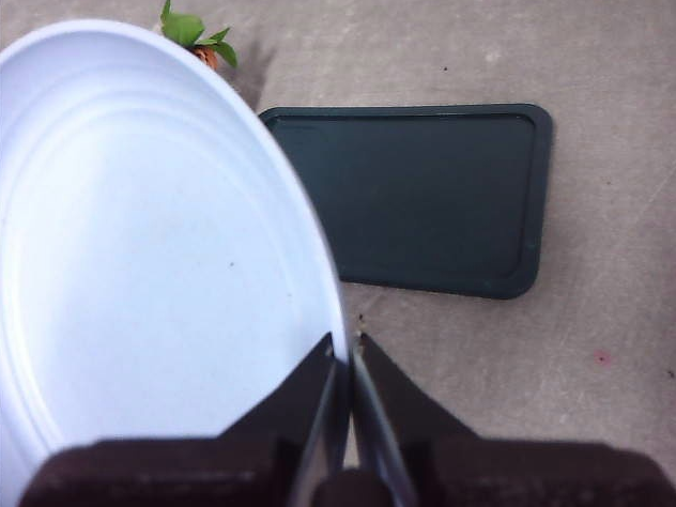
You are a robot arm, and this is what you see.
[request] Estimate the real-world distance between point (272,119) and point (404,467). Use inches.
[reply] roughly 17.1 in
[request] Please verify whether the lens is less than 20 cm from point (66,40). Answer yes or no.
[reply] yes
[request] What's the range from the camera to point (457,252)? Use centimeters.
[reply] Looks like 35.3 cm.
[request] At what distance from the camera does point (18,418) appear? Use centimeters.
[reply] Approximately 19.2 cm.
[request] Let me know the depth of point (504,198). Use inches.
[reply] It's 14.1 in away.
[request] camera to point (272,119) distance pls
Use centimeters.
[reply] Its depth is about 46.8 cm.
